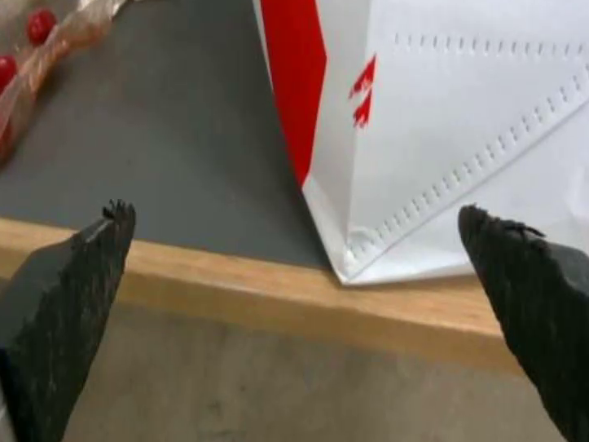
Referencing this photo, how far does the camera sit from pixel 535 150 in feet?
0.678

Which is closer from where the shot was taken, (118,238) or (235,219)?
(118,238)

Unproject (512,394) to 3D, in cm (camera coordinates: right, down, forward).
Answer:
(56.4, 33.8, 106.9)

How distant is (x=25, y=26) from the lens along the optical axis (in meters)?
0.366

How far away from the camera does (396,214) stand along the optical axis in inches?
8.48

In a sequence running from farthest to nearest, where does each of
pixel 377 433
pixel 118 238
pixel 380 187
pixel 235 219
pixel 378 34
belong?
pixel 377 433 > pixel 235 219 > pixel 380 187 > pixel 378 34 > pixel 118 238

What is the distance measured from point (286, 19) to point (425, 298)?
0.140 metres

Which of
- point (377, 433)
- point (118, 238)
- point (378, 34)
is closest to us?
point (118, 238)

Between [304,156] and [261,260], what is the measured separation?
0.169 ft

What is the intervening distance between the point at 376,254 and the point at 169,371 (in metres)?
0.919

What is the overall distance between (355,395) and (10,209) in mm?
917

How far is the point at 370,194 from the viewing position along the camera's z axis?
0.209 meters

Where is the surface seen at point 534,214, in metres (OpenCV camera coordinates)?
(0.130, -0.003, 0.224)

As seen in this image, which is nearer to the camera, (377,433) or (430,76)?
(430,76)

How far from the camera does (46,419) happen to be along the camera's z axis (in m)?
0.074

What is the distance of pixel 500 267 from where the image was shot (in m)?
0.110

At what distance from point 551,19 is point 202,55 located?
288 millimetres

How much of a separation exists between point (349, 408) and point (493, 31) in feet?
3.022

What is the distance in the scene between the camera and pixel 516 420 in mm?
1027

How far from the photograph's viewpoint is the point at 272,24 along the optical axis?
0.214m

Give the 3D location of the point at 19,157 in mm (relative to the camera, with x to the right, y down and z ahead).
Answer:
(-197, -34, 268)

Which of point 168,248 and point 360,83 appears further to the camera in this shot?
point 168,248

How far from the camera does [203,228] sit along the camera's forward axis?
9.48 inches
